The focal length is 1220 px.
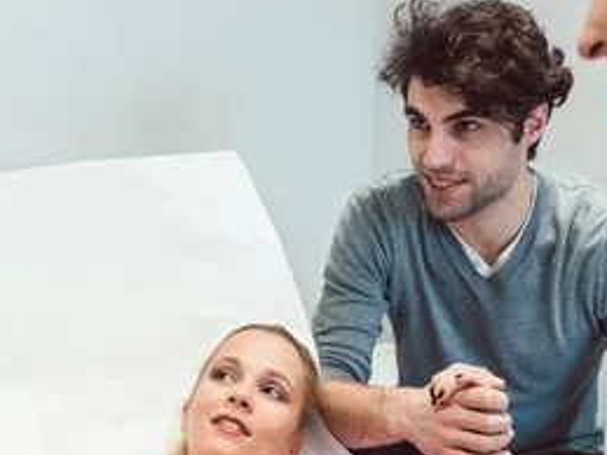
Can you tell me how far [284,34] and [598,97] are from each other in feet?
1.93

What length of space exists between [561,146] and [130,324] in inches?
34.6

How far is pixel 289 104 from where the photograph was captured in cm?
235

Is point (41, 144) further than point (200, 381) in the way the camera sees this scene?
Yes

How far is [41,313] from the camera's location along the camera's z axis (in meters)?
1.70

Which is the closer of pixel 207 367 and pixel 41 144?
pixel 207 367

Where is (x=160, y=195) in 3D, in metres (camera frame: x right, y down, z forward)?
(-0.22, -0.05, 1.87)

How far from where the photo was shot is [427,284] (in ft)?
5.96

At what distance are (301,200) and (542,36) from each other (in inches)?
29.9

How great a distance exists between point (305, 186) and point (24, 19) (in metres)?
0.72

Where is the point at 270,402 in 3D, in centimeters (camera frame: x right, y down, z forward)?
(-4, 24, 164)

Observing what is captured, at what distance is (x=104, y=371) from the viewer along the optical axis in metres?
1.72

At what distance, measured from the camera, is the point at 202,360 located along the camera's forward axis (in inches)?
70.4

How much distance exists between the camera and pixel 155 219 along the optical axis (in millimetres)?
1848

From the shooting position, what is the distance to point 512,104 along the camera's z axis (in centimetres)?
174

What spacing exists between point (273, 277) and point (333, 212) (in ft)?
2.06

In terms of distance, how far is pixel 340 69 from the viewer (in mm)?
2428

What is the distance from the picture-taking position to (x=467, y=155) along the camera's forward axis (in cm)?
173

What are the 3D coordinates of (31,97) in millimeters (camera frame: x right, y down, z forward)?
(-436, -208, 1946)

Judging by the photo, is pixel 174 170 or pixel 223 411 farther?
pixel 174 170

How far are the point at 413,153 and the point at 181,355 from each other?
1.47ft
